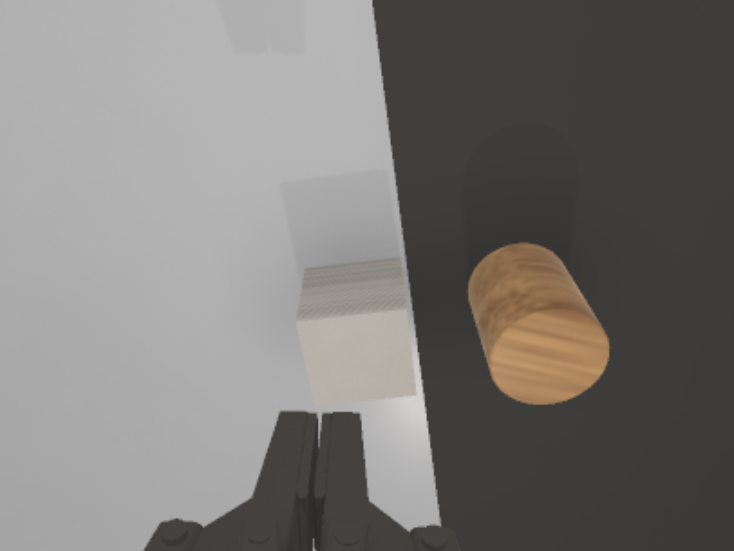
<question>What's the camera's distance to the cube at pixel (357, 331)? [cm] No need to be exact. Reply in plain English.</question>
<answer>The cube at pixel (357, 331) is at a depth of 19cm.</answer>
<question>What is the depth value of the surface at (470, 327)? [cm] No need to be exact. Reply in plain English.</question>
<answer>The surface at (470, 327) is at a depth of 23cm.</answer>
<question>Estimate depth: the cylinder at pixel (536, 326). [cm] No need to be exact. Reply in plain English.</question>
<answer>The camera is separated from the cylinder at pixel (536, 326) by 18cm.</answer>
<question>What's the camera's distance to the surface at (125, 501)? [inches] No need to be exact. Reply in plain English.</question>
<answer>From the viewpoint of this photo, the surface at (125, 501) is 11in away.</answer>
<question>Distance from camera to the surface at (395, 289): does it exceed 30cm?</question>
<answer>no</answer>
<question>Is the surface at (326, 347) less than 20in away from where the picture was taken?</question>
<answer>yes</answer>
